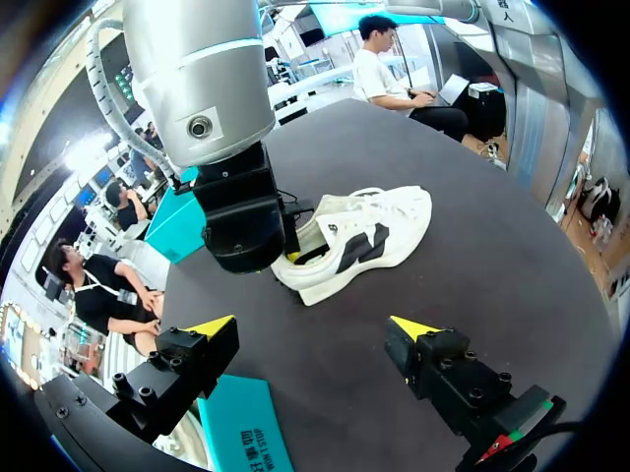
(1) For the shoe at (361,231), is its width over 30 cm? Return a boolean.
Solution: false
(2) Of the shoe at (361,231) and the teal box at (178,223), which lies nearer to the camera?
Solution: The shoe is nearer.
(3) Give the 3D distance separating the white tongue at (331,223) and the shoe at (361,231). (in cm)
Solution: It's about 4 cm.
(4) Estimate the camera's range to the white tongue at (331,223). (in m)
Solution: It's about 0.29 m away.
